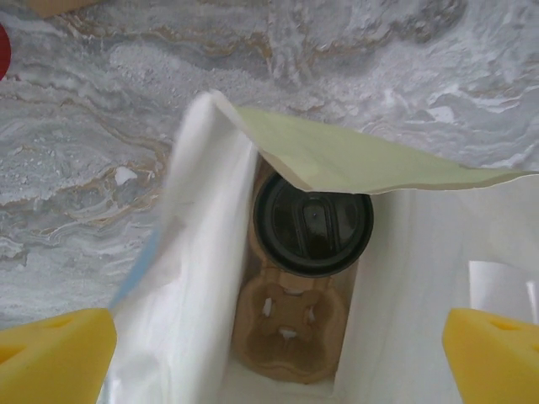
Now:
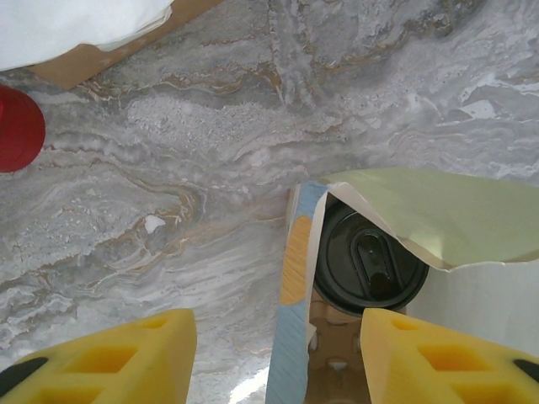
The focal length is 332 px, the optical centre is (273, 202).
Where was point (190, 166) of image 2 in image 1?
[171, 122]
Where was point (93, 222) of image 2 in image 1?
[56, 166]
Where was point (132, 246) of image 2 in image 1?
[98, 196]
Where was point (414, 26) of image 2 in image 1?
[399, 28]
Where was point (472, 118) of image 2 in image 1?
[435, 120]
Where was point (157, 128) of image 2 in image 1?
[140, 78]
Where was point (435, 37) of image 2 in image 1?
[415, 42]
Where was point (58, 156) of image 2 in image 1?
[23, 89]
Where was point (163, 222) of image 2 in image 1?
[135, 176]
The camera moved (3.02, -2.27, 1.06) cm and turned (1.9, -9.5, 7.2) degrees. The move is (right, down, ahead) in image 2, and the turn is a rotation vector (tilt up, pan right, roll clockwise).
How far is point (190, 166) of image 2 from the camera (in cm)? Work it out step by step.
Match in image 1: (171, 122)
Lens distortion: small
With the camera's turn undone = (171, 122) rotated by (-1.9, 9.5, -7.2) degrees = (221, 146)
Disparity in x = 221 - 190 = 31 px
Pixels from centre = 221 - 273 = -52 px
Depth = (focal length * move right - pixels from centre * move ahead) / disparity = (332 * 3.02 - (-52) * 1.06) / 31 = (1002.64 - (-55.12)) / 31 = 1057.76 / 31 = 34.1 cm
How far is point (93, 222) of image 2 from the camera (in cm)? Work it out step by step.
Match in image 1: (56, 166)
Lens distortion: small
With the camera's turn undone = (56, 166) rotated by (-1.9, 9.5, -7.2) degrees = (126, 201)
Disparity in x = 126 - 93 = 33 px
Pixels from centre = 126 - 273 = -147 px
Depth = (focal length * move right - pixels from centre * move ahead) / disparity = (332 * 3.02 - (-147) * 1.06) / 33 = (1002.64 - (-155.82)) / 33 = 1158.46 / 33 = 35.1 cm
